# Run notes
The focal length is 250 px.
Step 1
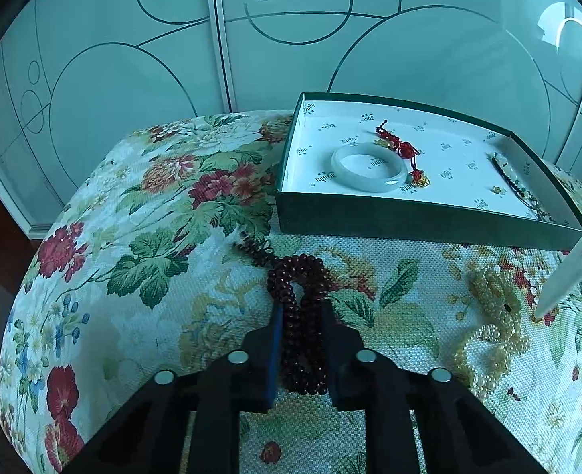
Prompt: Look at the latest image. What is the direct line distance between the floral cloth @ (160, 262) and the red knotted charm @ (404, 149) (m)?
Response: 0.235 m

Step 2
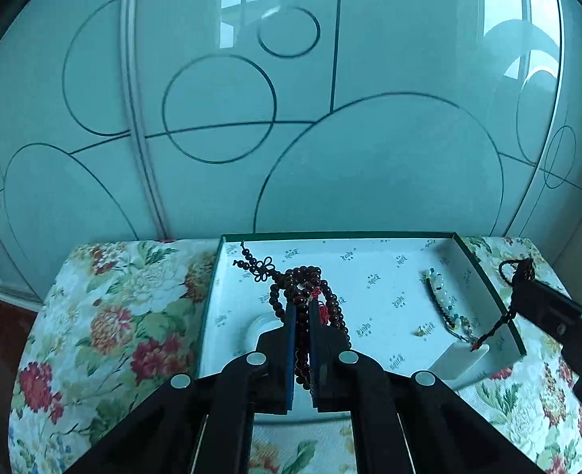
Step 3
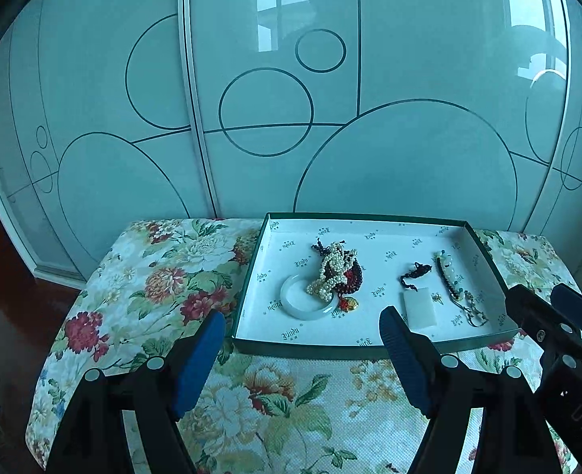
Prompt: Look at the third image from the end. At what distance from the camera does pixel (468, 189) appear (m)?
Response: 0.195 m

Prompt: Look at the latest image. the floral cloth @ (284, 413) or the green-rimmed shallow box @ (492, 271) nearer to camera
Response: the floral cloth

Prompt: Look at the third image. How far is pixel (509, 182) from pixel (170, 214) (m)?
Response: 0.733 m

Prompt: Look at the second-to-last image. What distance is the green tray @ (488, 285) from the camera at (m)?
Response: 0.235 m

